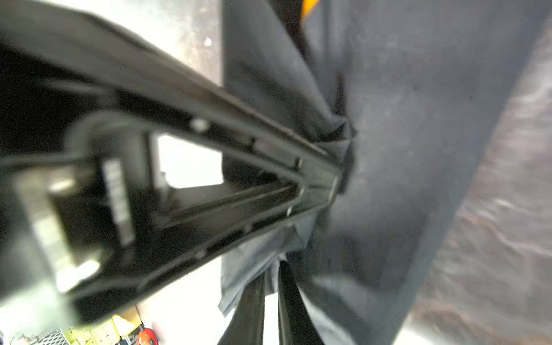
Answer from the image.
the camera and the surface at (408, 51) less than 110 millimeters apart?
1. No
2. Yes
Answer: 2.
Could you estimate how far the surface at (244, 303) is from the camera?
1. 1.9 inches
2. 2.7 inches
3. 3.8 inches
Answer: 2.
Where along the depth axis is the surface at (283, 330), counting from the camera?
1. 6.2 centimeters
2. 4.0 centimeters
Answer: 1.
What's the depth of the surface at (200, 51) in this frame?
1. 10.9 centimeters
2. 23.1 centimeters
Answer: 1.
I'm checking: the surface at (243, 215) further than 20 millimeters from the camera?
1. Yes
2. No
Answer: 1.
